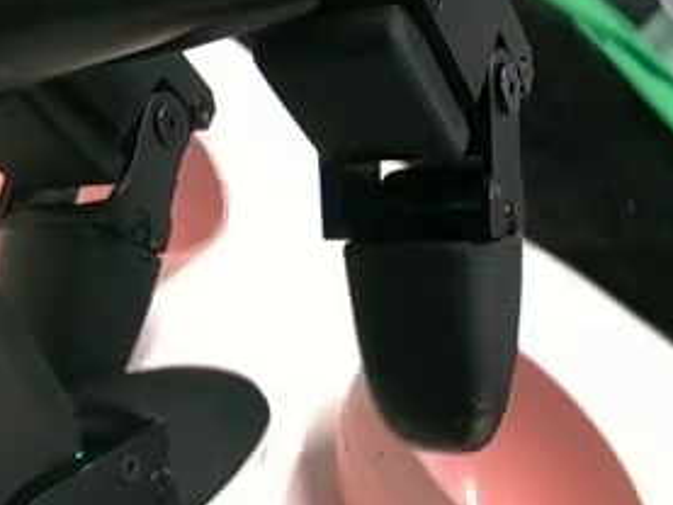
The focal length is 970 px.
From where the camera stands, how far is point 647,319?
1035 mm

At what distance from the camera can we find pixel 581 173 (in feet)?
3.194

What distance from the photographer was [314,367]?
38.0 cm

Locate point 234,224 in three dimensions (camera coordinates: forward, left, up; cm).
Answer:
(42.4, 4.4, 1.2)

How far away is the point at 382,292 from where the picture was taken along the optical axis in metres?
0.136

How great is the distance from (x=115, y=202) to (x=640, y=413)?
1.580 feet

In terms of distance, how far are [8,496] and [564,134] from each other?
914mm

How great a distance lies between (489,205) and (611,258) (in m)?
0.920

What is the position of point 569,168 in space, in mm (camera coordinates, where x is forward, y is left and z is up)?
(972, -239, 86)

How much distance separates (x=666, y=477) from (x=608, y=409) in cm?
4.7

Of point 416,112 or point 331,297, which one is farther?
point 331,297

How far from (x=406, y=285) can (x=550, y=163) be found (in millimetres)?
867

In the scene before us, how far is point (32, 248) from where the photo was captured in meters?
0.137

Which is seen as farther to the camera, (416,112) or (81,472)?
(416,112)

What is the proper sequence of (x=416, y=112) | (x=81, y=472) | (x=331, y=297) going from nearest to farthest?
(x=81, y=472), (x=416, y=112), (x=331, y=297)

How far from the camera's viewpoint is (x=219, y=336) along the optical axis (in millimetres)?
356

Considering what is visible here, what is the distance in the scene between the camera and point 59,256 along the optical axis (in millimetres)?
137

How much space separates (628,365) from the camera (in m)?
0.611

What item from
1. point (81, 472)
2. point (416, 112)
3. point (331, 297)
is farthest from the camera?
point (331, 297)

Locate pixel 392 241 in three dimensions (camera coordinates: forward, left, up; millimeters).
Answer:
(133, -8, 2)

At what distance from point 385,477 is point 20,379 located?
199 mm

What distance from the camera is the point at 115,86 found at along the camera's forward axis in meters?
0.140
